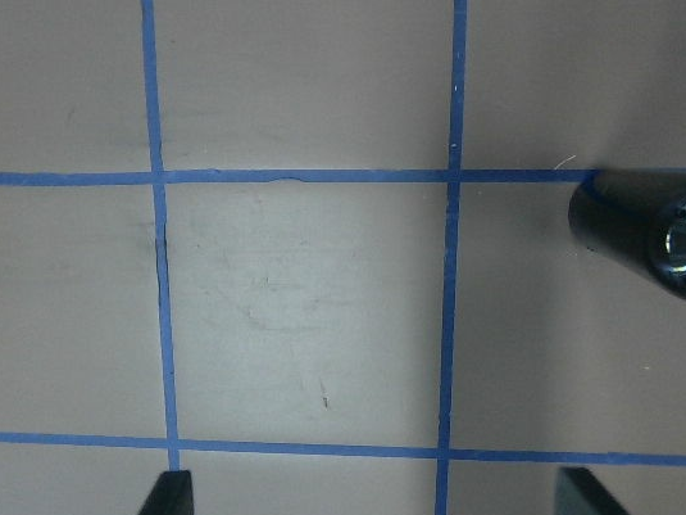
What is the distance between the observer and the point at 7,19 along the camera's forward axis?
0.473 meters

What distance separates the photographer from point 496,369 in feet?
1.650

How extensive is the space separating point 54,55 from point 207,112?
0.133 m

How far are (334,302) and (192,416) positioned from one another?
0.167m

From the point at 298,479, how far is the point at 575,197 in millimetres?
337

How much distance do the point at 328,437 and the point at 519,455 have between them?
0.545 ft

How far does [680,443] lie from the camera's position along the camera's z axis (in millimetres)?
505

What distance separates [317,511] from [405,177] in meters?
0.309

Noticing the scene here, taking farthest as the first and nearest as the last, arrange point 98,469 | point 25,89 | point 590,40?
point 98,469 → point 25,89 → point 590,40

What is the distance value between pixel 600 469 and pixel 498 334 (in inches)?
5.93

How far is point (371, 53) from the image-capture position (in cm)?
46.3

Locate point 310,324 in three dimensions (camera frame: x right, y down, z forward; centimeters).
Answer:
(-2.7, 5.7, 50.5)

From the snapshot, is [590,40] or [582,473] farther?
[590,40]

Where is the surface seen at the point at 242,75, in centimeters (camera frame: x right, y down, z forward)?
(-8.0, -14.5, 47.1)

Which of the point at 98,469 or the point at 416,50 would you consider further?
the point at 98,469

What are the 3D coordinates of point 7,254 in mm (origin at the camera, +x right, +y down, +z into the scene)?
(-293, -2, 509)

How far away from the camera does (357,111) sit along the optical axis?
0.471 meters

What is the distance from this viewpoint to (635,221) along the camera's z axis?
0.355 m

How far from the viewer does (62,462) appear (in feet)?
1.780

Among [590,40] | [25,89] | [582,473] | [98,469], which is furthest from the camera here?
[98,469]

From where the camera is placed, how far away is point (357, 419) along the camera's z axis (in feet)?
1.700

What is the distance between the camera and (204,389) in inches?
20.53

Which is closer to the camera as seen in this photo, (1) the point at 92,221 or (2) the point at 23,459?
(1) the point at 92,221
